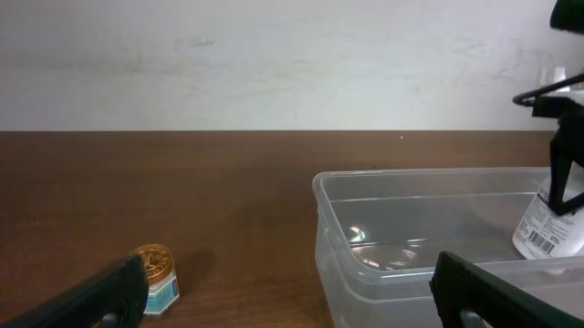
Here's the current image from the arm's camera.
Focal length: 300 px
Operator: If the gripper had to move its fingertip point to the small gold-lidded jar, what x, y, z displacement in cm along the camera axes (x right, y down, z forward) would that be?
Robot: -11.5, 4.3, 15.4
